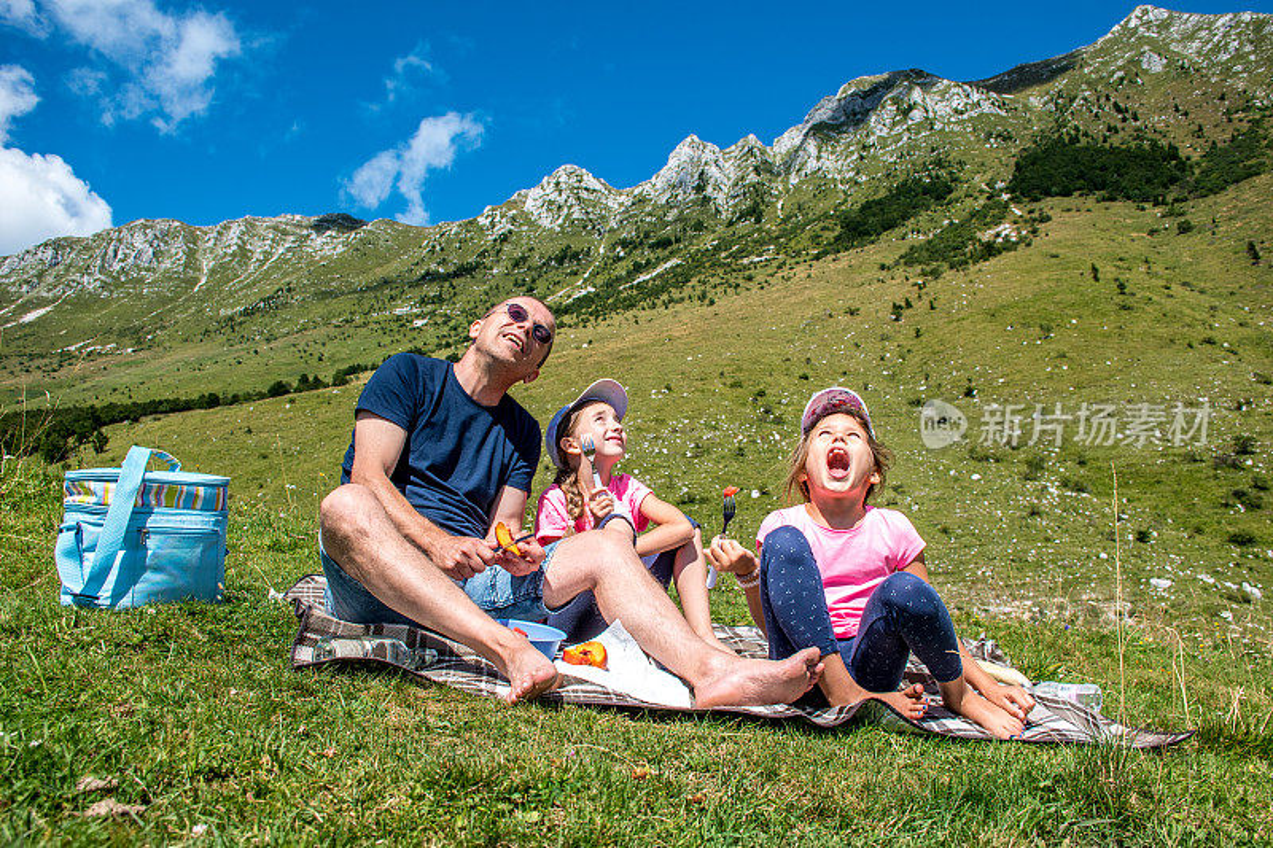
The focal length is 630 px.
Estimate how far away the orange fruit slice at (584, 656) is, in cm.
357.8
